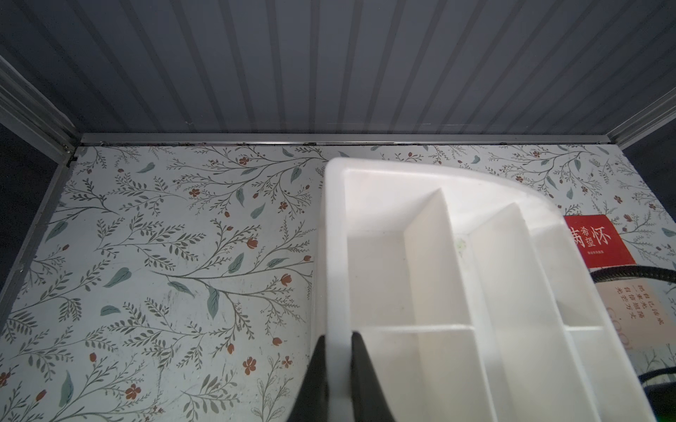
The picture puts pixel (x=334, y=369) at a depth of 82 millimeters.
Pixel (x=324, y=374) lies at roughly 73 millimeters from the camera.
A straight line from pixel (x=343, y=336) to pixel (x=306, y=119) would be 433 millimeters long.
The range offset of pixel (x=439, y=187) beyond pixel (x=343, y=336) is 69 millimeters.
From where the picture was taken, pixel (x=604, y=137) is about 586 millimeters away.
